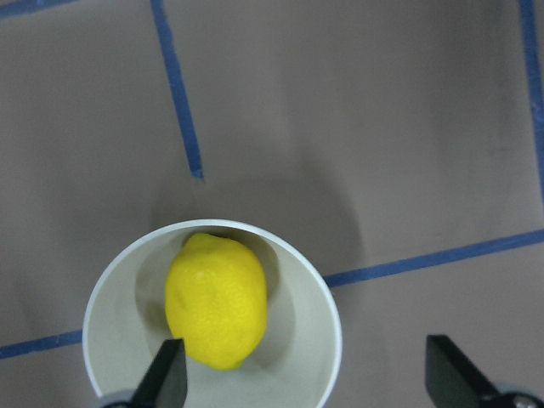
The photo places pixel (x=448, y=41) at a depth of 267 millimeters.
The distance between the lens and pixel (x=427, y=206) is 287 millimeters.
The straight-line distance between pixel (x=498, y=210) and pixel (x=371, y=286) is 107 millimeters.
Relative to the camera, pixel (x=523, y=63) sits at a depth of 269 millimeters.
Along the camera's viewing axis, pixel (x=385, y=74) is 271 millimeters out.
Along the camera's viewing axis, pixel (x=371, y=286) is 299 millimeters out.
